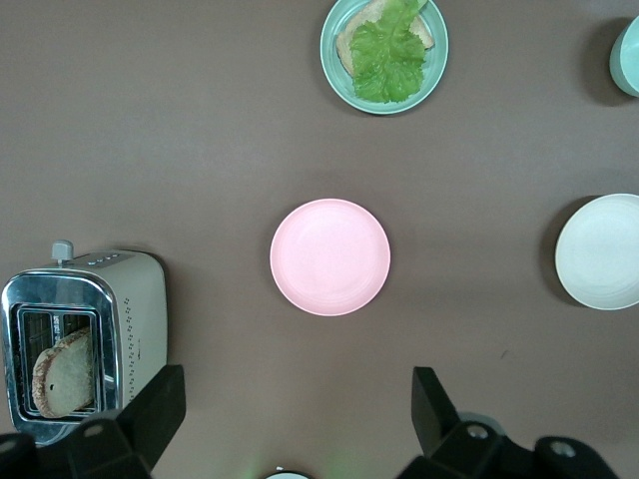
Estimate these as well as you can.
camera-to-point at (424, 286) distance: 675 millimetres
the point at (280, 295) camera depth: 679 millimetres
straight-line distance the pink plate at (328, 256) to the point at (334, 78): 290 millimetres
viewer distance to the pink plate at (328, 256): 664 millimetres
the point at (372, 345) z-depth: 691 millimetres
